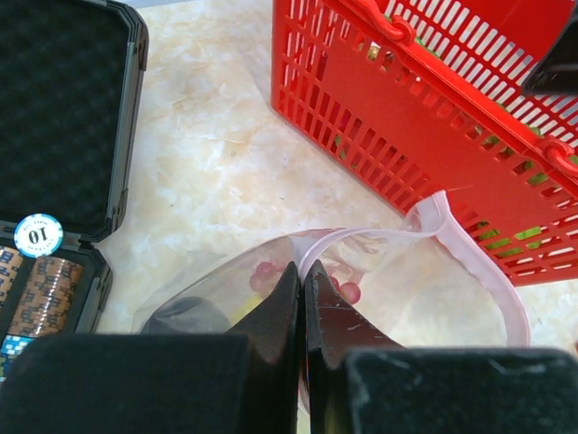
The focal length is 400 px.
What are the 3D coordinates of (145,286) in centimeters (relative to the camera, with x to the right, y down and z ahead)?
(-15.0, 7.2, 42.9)

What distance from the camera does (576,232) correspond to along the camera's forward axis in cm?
33.5

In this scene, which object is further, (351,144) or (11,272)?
(351,144)

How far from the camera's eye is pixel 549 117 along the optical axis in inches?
22.00

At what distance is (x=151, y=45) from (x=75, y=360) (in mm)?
597

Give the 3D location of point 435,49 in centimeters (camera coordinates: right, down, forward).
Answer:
(22.1, -25.3, 59.5)

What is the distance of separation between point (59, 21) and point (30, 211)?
0.172 metres

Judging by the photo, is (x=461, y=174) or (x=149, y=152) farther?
(x=149, y=152)

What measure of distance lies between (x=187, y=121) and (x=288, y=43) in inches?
6.68

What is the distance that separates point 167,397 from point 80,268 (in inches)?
15.20

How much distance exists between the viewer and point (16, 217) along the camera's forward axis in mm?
380

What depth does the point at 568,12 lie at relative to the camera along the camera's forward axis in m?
0.466

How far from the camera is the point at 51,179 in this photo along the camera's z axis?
38.4 centimetres

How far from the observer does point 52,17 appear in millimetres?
343

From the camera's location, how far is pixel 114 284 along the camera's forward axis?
0.424 m

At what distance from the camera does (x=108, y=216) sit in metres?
0.375

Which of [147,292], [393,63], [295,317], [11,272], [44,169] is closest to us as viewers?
[295,317]

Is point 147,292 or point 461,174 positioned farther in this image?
point 147,292

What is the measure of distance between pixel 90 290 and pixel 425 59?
34.5cm

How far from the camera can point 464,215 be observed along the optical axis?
419mm

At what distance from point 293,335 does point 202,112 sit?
483 millimetres

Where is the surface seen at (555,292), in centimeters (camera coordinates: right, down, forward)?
(35.5, 10.1, 51.8)

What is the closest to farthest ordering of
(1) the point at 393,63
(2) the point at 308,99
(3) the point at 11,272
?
1. (1) the point at 393,63
2. (3) the point at 11,272
3. (2) the point at 308,99
